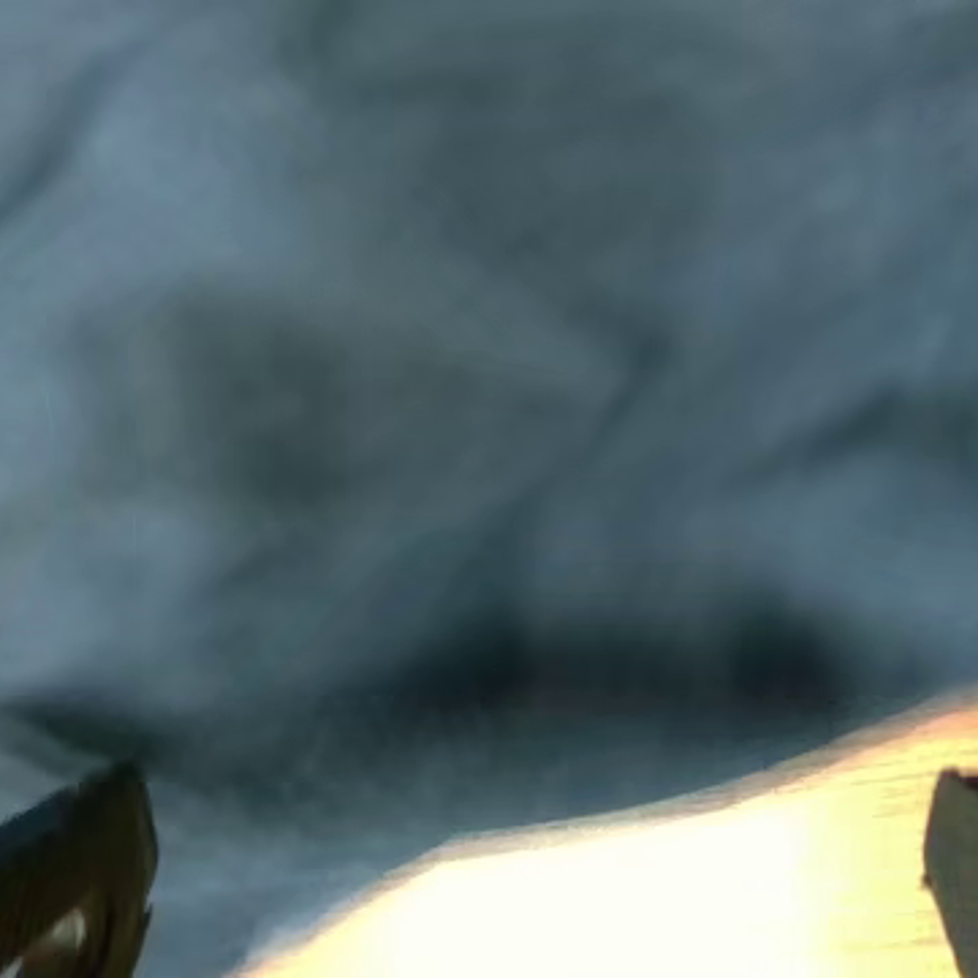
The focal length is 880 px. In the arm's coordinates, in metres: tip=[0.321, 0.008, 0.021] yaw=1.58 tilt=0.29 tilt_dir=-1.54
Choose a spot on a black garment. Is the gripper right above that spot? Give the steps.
Black garment: pixel (425, 411)
Where the gripper would land: (621, 652)
Gap right in the image ≈ -0.027 m
Gap up in the image ≈ 0.032 m
Image right, in the arm's axes = (cos(yaw), sin(yaw)) = (cos(1.58), sin(1.58)) = (-0.009, 1.000)
Image up, in the arm's axes = (-sin(yaw), cos(yaw)) = (-1.000, -0.009)
Move = gap right × image right + gap up × image up = -0.027 × (-0.009, 1.000) + 0.032 × (-1.000, -0.009) = (-0.032, -0.027) m
Goal = tip + move = (0.321, 0.008) + (-0.032, -0.027) = (0.289, -0.019) m
Distance to move = √((-0.032)² + (-0.027)²) = 0.042 m
Lined up (within 0.02 m)? 0.042 ≥ 0.02, so no
